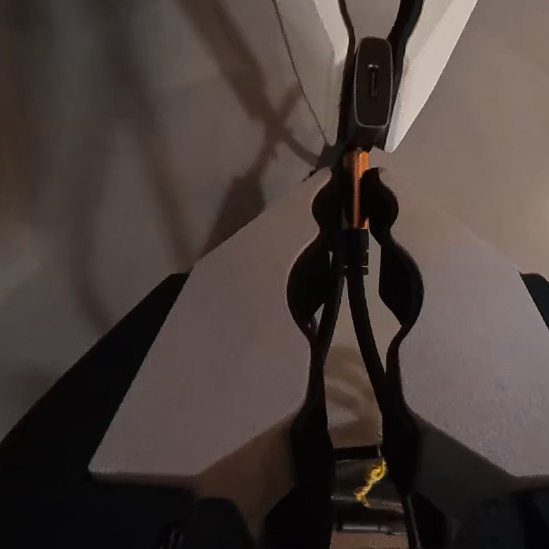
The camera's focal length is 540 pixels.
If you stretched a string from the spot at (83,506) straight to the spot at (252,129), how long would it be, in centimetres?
19.5
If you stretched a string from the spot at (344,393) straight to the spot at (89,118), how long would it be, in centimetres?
16.0
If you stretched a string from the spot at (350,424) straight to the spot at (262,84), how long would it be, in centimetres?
16.2
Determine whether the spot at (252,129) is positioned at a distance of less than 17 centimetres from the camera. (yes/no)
no
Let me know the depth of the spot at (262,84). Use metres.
0.243
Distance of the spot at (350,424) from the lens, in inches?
10.2
